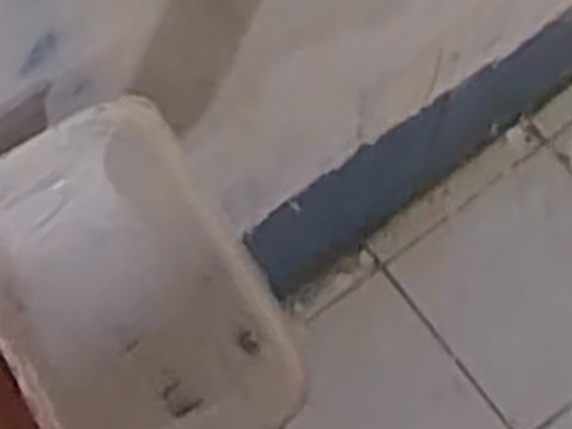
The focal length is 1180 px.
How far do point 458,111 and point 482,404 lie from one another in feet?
1.387

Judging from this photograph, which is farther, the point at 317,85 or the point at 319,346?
the point at 319,346

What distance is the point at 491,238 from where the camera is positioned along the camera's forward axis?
172.2 cm

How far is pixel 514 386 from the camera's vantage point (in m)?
1.675

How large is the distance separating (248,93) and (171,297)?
270 mm

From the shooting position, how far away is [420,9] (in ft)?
3.048

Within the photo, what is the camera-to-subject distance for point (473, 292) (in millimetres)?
1708

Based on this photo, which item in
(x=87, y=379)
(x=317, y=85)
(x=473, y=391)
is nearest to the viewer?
(x=87, y=379)

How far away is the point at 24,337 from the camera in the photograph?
0.557 metres

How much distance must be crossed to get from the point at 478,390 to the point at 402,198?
0.294 metres

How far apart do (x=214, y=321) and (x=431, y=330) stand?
3.784 ft

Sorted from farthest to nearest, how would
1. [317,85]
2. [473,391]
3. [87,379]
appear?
1. [473,391]
2. [317,85]
3. [87,379]

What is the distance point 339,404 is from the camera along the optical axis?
1.671m

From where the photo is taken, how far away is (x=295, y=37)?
78.9 cm

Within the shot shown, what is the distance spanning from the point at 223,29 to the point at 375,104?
408 mm

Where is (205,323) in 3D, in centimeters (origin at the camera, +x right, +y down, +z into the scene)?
(-4.0, 5.3, 57.9)

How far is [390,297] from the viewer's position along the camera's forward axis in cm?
170.3

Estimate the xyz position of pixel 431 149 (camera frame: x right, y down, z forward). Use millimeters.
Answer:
(213, -95, 1715)

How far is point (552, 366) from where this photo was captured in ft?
5.504

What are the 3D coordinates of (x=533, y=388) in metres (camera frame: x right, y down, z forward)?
(0.350, 0.246, 1.671)

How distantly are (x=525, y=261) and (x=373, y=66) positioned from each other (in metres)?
0.809

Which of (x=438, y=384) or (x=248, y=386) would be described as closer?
(x=248, y=386)

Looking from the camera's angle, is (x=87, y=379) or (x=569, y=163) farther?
(x=569, y=163)
